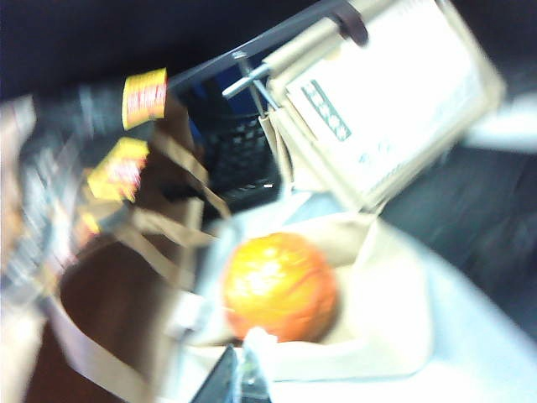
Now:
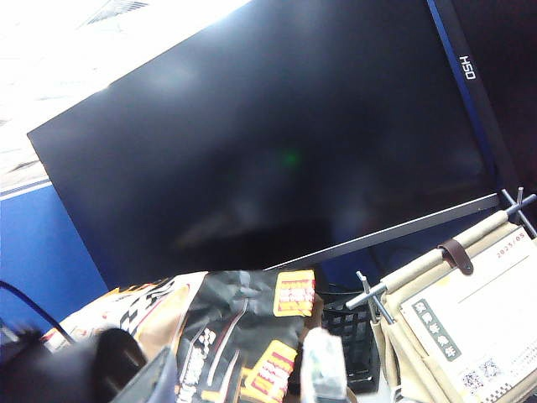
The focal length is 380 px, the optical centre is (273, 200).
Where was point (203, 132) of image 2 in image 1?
out of view
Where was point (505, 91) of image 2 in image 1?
out of view
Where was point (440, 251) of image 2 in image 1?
[329, 19]
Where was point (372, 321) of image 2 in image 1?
[261, 117]
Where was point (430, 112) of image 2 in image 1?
out of view
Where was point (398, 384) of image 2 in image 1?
[293, 181]
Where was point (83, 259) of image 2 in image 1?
out of view
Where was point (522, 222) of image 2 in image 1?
out of view
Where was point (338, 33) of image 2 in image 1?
out of view
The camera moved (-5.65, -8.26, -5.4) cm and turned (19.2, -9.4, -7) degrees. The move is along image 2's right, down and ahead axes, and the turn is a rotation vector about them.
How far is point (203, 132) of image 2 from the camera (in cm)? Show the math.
In image 1: out of view, so can't triangulate
Estimated depth ≈ 55.9 cm
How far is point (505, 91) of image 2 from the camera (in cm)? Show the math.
In image 1: out of view, so can't triangulate
Estimated depth ≈ 42.4 cm
